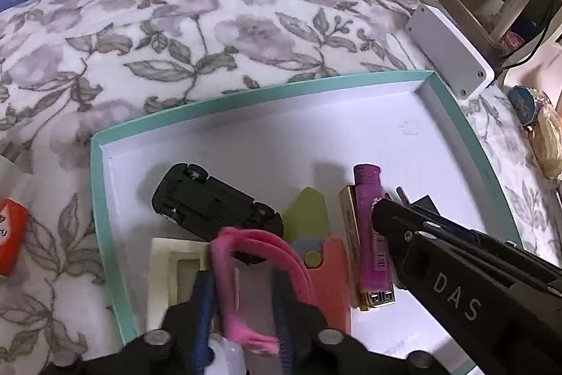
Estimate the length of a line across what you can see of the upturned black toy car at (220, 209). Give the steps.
Actual span ≈ 3.4 cm
Edge pixels: (203, 240), (233, 187)
Apparent span = √((233 - 203)² + (240 - 187)²) = 61 px
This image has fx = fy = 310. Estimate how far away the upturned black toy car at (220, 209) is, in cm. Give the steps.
Distance = focal length × actual span / apparent span = 310 × 3.4 / 61 = 17.3 cm
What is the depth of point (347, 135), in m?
0.218
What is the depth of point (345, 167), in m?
0.208
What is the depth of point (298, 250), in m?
0.166
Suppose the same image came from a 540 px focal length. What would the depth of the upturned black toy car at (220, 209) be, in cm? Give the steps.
Distance = focal length × actual span / apparent span = 540 × 3.4 / 61 = 30.1 cm
